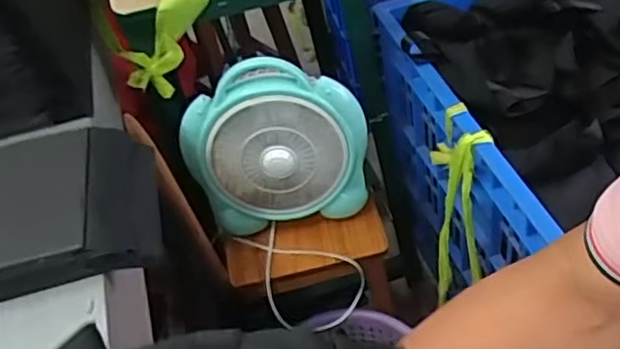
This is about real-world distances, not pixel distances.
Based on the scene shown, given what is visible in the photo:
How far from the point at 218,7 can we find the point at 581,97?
521 millimetres

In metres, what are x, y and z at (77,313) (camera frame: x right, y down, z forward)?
(-0.172, 0.106, 0.520)

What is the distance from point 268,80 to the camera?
0.827 metres

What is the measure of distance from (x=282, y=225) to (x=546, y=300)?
0.612 m

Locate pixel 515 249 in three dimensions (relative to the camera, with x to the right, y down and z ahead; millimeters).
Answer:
(271, 99, 808)

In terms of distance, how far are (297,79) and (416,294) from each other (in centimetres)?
60.6

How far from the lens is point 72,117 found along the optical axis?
688mm

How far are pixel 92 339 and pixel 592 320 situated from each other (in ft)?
0.957

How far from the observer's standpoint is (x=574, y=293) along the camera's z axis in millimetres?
350

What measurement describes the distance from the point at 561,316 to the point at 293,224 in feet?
2.012

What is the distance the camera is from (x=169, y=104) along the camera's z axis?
0.937 metres

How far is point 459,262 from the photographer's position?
1055 millimetres

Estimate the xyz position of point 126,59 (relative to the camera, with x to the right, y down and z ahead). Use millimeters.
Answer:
(-229, -146, 878)

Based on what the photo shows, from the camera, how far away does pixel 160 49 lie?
0.858 m

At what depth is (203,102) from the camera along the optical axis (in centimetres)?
84.4

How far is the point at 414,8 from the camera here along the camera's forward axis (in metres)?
0.991

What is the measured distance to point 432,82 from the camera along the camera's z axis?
2.936ft
